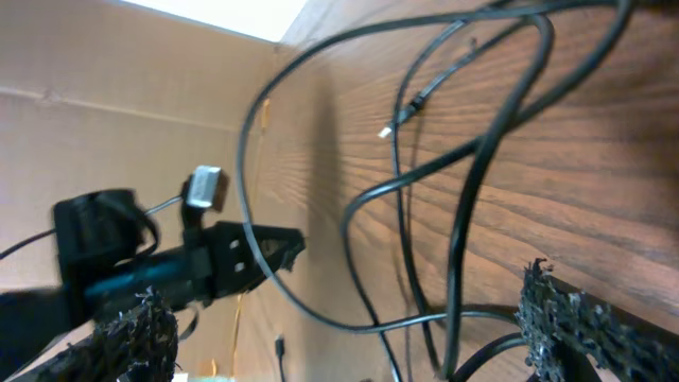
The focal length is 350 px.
The photo places point (51,254) at a depth of 69.1 centimetres.
The distance separating point (51,254) and point (610,247) is roughly 89.0 centimetres.
In camera coordinates, point (610,247) has a depth of 11.9 centimetres.
The estimated depth of point (622,230) from the camera is 11.6 centimetres.
The estimated depth of point (337,161) from the camera is 36.1 centimetres.
